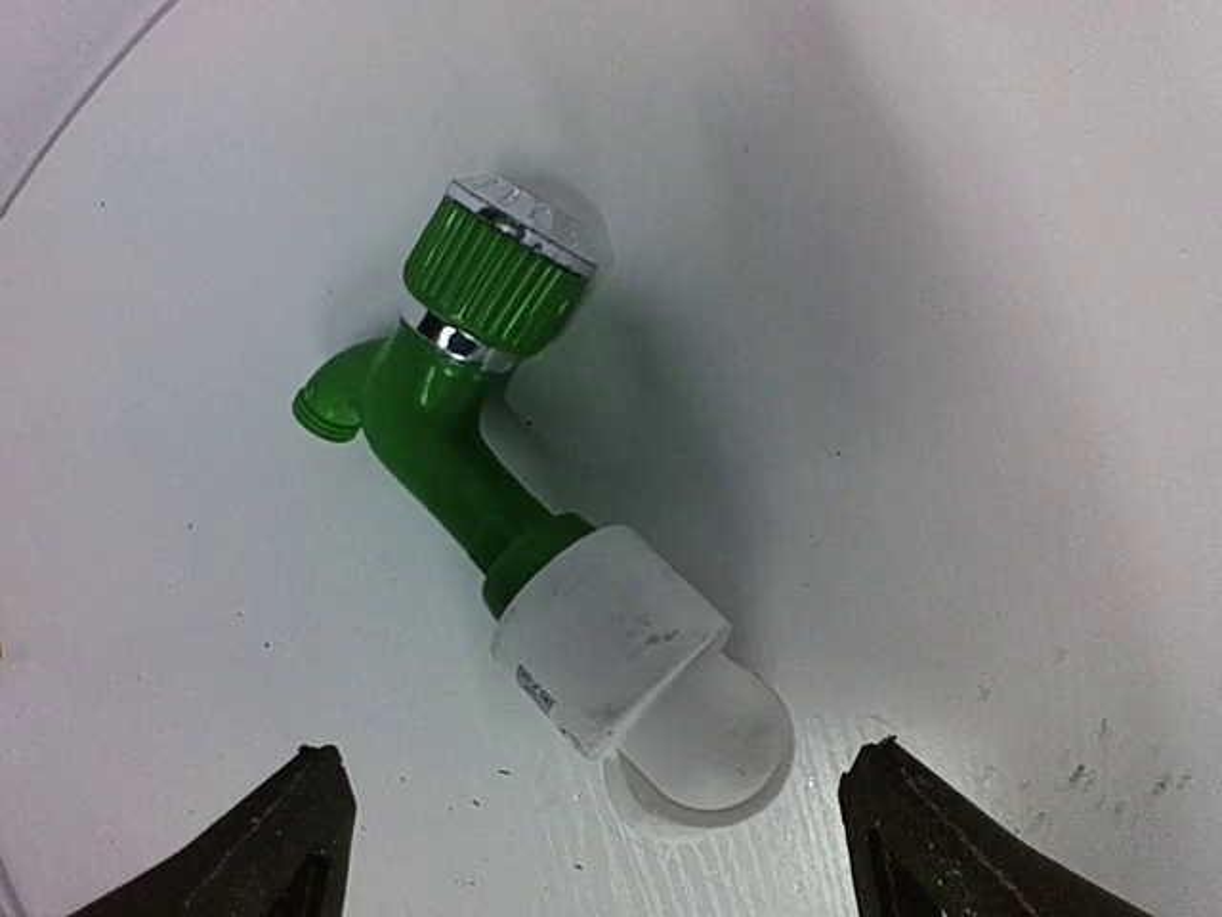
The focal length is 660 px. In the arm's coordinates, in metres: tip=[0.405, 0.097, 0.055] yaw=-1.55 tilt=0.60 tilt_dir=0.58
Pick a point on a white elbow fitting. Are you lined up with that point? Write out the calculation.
White elbow fitting: pixel (640, 677)
Where the gripper would land if it went straight down: (638, 753)
Gap right in the picture ≈ 0.001 m
Gap up in the picture ≈ 0.015 m
Picture right, in the arm's axes = (cos(yaw), sin(yaw)) = (cos(-1.55), sin(-1.55)) = (0.021, -1.000)
Picture up, in the arm's axes = (-sin(yaw), cos(yaw)) = (1.000, 0.021)
Move = gap right * picture right + gap up * picture up = 0.001 * (0.021, -1.000) + 0.015 * (1.000, 0.021) = (0.015, -0.001) m
New position = tip + move = (0.405, 0.097) + (0.015, -0.001) = (0.420, 0.096) m
Distance to move = sqrt(0.015^2 + (-0.001)^2) = 0.015 m
Lined up (within 0.02 m)? 0.015 < 0.02, so yes
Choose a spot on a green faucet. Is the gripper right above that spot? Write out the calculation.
Green faucet: pixel (449, 373)
Where the gripper would land if it went straight down: (638, 753)
Gap right in the picture ≈ -0.046 m
Gap up in the picture ≈ 0.072 m
Picture right, in the arm's axes = (cos(yaw), sin(yaw)) = (cos(-1.55), sin(-1.55)) = (0.021, -1.000)
Picture up, in the arm's axes = (-sin(yaw), cos(yaw)) = (1.000, 0.021)
Move = gap right * picture right + gap up * picture up = -0.046 * (0.021, -1.000) + 0.072 * (1.000, 0.021) = (0.071, 0.048) m
New position = tip + move = (0.405, 0.097) + (0.071, 0.048) = (0.476, 0.145) m
Distance to move = sqrt(0.071^2 + 0.048^2) = 0.086 m
Lined up (within 0.02 m)? 0.086 >= 0.02, so no
